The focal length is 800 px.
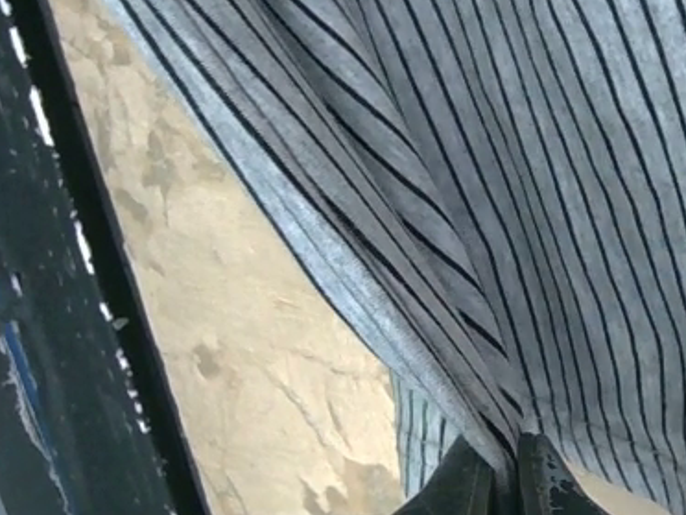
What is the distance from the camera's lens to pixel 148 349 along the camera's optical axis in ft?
1.03

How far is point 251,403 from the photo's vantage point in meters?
0.28

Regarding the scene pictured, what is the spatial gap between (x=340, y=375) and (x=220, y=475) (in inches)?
3.33

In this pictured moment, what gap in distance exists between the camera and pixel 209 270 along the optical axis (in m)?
0.27

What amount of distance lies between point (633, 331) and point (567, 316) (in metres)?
0.01

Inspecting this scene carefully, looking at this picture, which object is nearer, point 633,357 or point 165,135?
point 633,357

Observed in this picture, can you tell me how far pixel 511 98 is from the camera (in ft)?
0.55

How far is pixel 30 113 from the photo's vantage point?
11.36 inches

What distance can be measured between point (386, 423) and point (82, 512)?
0.18 metres

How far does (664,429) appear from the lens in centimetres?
16.1

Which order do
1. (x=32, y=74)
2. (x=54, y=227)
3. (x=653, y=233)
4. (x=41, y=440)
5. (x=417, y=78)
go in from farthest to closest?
(x=41, y=440), (x=54, y=227), (x=32, y=74), (x=417, y=78), (x=653, y=233)

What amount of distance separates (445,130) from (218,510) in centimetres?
20.1

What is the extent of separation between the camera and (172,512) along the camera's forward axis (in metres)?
0.33

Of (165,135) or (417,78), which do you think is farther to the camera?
(165,135)

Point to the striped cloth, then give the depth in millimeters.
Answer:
[555,106], 161 millimeters

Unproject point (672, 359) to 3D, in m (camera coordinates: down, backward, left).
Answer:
(0.021, -0.156, -0.067)

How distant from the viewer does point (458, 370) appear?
14.5cm

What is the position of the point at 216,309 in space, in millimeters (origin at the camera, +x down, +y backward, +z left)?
(17, -275, 39)
